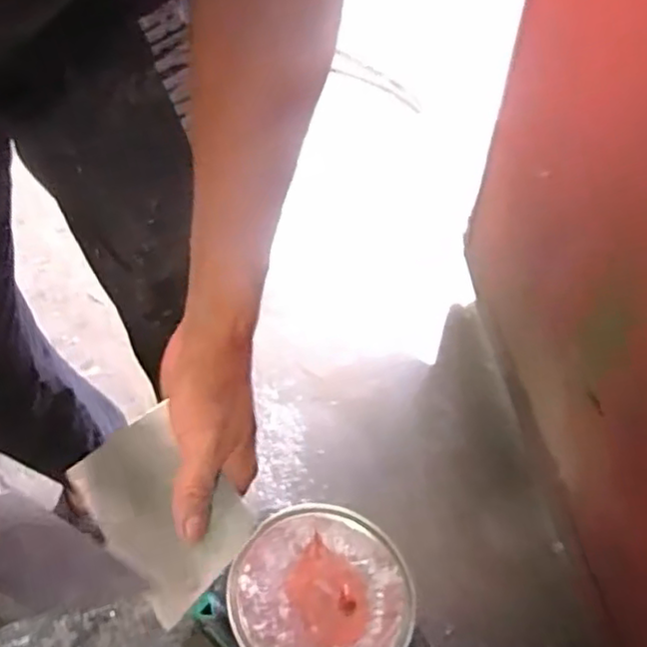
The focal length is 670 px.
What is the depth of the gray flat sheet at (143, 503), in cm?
42.1
